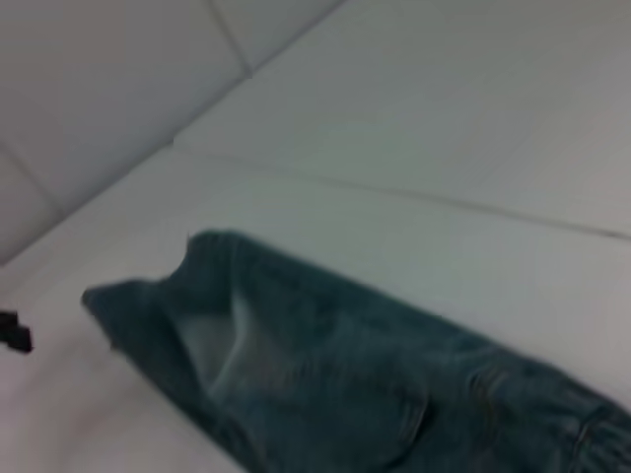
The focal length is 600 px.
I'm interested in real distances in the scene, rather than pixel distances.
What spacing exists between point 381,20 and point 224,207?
45.9 cm

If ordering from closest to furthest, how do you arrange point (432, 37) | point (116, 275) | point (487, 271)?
point (487, 271) → point (116, 275) → point (432, 37)

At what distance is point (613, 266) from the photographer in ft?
1.364

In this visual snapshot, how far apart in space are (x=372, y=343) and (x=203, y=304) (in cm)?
20.1

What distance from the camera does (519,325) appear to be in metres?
0.409

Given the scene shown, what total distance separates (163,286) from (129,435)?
0.537 feet

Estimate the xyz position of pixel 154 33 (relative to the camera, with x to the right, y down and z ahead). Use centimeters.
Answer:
(-25.0, -30.5, 89.8)

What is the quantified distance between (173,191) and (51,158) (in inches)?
7.85

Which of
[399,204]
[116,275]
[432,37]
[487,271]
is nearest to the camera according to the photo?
[487,271]

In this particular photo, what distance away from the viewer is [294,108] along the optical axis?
848 mm

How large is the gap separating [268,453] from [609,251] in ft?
0.906

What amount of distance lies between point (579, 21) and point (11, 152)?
74.6 centimetres

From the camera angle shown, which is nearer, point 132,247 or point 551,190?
point 551,190

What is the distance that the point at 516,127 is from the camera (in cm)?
59.0

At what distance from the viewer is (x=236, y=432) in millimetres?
433

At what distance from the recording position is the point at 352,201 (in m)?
0.608

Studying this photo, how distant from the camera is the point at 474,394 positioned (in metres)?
0.356

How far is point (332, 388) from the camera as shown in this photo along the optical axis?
1.383 ft

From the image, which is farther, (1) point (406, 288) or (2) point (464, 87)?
(2) point (464, 87)

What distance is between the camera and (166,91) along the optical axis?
93.7cm

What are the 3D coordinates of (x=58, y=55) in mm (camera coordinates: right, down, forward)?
(-359, -250, 824)

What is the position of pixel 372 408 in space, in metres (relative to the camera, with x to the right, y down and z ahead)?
(0.033, 0.112, 0.394)

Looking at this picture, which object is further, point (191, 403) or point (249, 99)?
point (249, 99)
